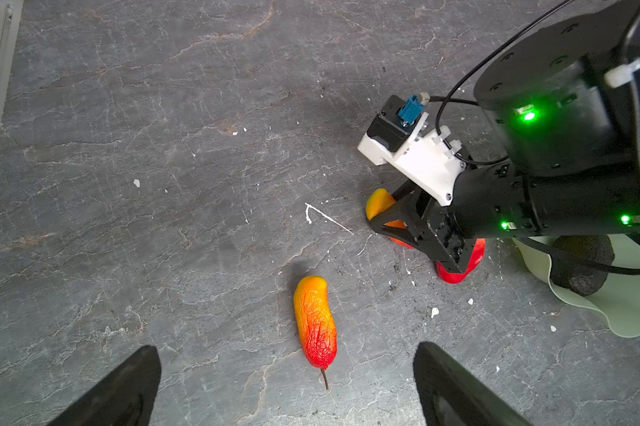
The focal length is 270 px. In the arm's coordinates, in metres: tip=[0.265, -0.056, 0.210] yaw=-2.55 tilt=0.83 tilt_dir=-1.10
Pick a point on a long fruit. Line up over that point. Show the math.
Long fruit: pixel (316, 323)
Spot straight below the gripper: (262, 334)
Error right in the image: about 0.050 m
Error up in the image: about 0.011 m
Image right, in the arm's axes = (cos(yaw), sin(yaw)) = (cos(-2.55), sin(-2.55)) = (-0.830, -0.558)
Image up, in the arm's axes = (-sin(yaw), cos(yaw)) = (0.558, -0.830)
Move = error right * image right + error up * image up = 0.050 * (-0.830, -0.558) + 0.011 * (0.558, -0.830) = (-0.035, -0.037) m
Target = tip + move = (0.265, -0.056) + (-0.035, -0.037) = (0.230, -0.093) m
Length of the move = sqrt((-0.035)^2 + (-0.037)^2) = 0.051 m
Lined up to begin with (within 0.02 m)? 0.051 >= 0.02, so no
